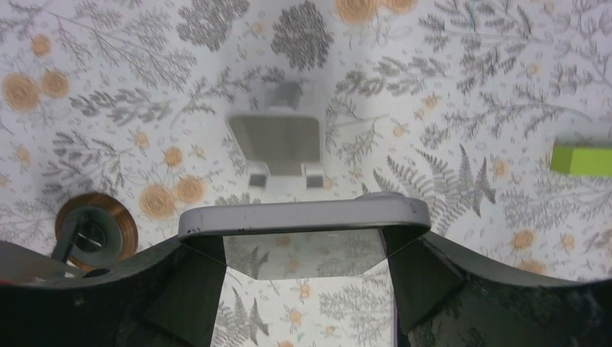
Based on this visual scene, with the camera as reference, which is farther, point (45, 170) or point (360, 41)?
point (45, 170)

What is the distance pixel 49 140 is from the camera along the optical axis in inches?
13.16

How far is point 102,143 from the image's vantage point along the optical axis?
1.086 ft

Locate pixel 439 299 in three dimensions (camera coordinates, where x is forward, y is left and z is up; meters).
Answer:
(0.085, -0.036, -0.033)

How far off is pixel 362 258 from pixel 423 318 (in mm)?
40

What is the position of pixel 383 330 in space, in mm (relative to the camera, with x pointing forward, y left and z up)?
(350, -84, -172)

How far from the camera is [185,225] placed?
3.43 inches

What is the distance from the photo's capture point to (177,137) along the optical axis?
1.066ft

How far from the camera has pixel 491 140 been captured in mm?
306

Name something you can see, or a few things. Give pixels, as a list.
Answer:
- small white plastic phone stand [278,141]

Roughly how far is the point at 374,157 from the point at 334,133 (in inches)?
1.87

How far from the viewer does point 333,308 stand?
0.349m

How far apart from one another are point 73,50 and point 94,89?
42mm

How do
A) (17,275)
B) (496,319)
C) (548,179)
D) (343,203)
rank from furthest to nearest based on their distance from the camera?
(548,179)
(17,275)
(343,203)
(496,319)

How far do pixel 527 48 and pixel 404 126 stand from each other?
0.430 ft

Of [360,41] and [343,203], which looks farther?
[360,41]

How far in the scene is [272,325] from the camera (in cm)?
35.8

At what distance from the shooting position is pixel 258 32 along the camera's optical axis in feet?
0.987
